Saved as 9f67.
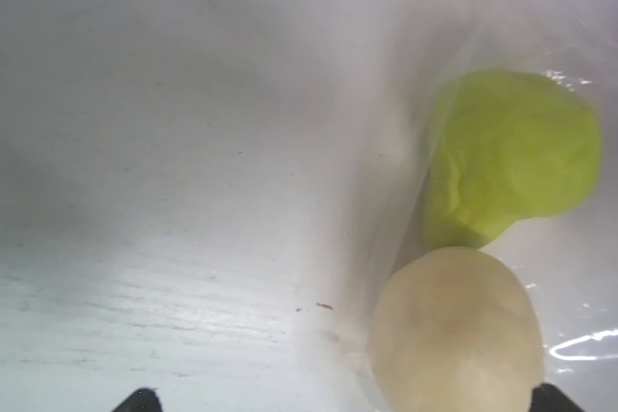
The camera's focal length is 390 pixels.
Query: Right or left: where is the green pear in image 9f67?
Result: Right
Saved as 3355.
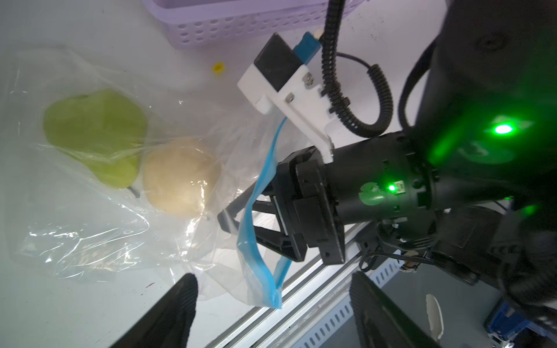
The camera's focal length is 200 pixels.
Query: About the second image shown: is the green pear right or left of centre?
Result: Left
